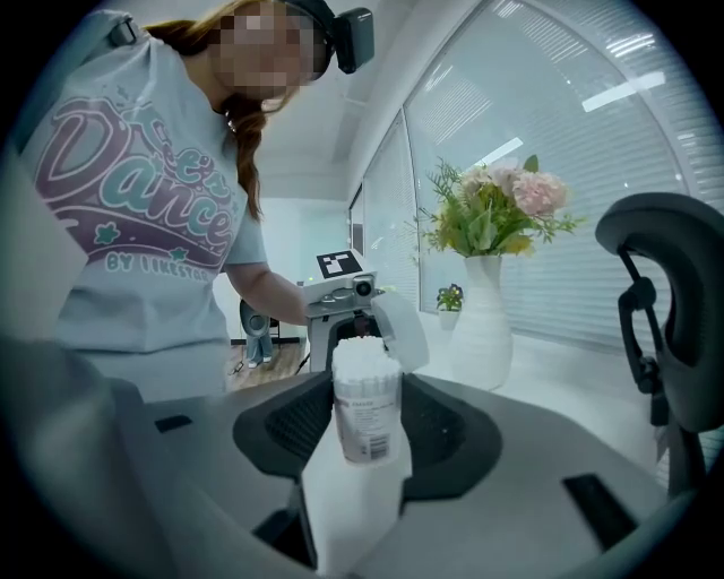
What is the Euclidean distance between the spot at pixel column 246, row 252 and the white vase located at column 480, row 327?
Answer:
431 mm
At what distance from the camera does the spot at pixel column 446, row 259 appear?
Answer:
746 mm
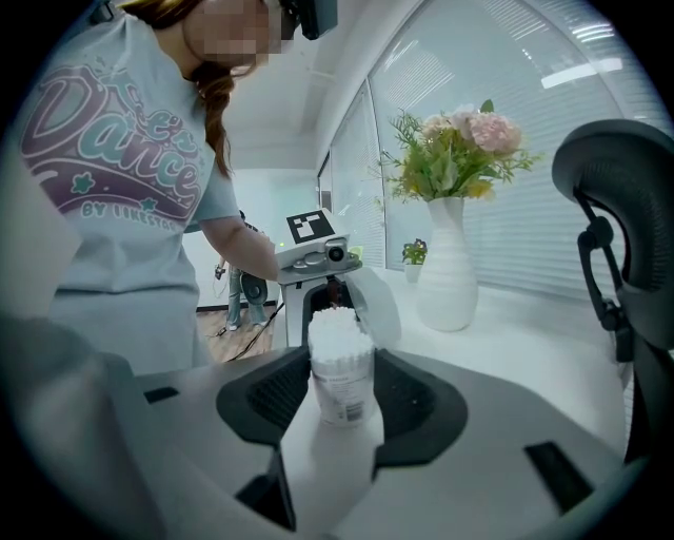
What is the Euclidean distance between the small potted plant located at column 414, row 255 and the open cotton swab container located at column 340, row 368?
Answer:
544 mm
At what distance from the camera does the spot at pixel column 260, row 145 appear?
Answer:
2276 mm
